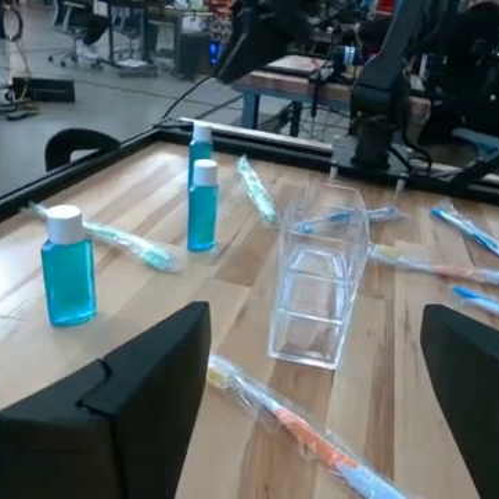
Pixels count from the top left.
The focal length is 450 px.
Is the gripper going to be short of the orange-handled toothbrush @ (297, 430) even after moving 0.07 m in the direction it points? Answer yes or no. yes
In the wrist image, what vertical offset does the orange-handled toothbrush @ (297, 430) have from the end effector's pointing axis? 0.140 m down relative to the gripper axis.
